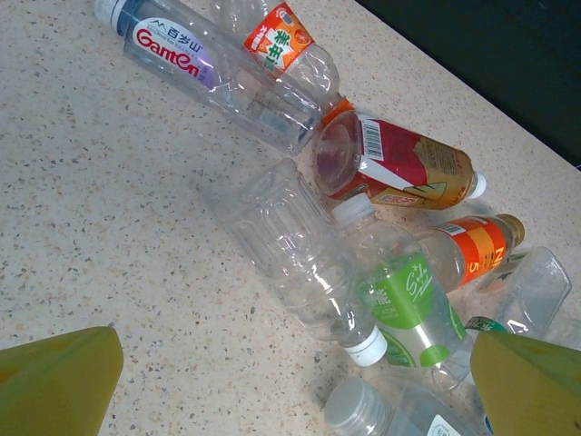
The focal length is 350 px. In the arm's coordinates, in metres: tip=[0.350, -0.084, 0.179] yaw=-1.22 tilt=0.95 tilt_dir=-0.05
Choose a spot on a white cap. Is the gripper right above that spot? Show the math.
White cap: pixel (366, 353)
Where the gripper would land: (175, 351)
Gap right in the picture: about 0.129 m
Gap up in the picture: about 0.000 m
Picture right, in the arm's axes = (cos(yaw), sin(yaw)) = (cos(-1.22), sin(-1.22)) = (0.344, -0.939)
Picture up, in the arm's axes = (-sin(yaw), cos(yaw)) = (0.939, 0.344)
Move = gap right * picture right + gap up * picture up = 0.129 * (0.344, -0.939) + 0.000 * (0.939, 0.344) = (0.044, -0.121) m
New position = tip + move = (0.350, -0.084) + (0.044, -0.121) = (0.394, -0.205) m
Distance to move = sqrt(0.044^2 + (-0.121)^2) = 0.129 m
Lined up (within 0.02 m)? 0.129 >= 0.02, so no
